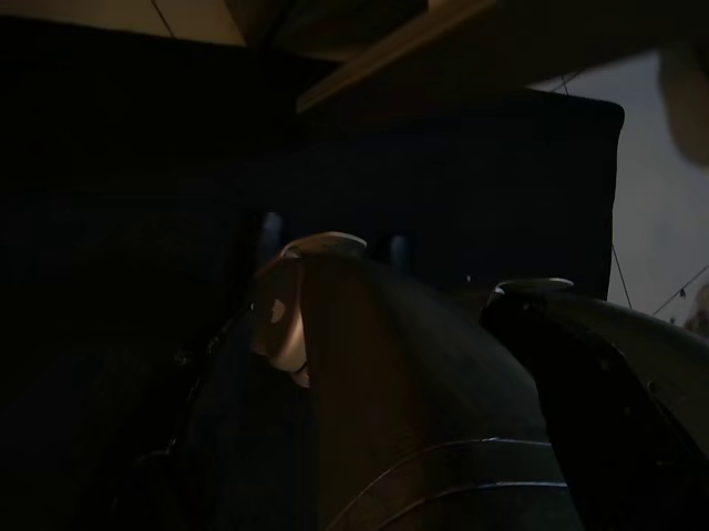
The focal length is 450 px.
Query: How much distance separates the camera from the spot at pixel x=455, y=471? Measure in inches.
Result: Roughly 3.1 in from the viewpoint.
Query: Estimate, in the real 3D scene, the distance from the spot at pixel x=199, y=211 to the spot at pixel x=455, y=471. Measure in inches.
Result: 21.8 in
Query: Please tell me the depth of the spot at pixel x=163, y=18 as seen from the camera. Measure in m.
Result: The depth is 0.541 m.
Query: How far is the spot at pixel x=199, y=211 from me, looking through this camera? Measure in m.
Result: Approximately 0.575 m.
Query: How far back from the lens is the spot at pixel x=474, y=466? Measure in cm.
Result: The camera is 7.9 cm from the spot at pixel x=474, y=466.
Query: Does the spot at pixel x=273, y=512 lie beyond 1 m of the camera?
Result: No
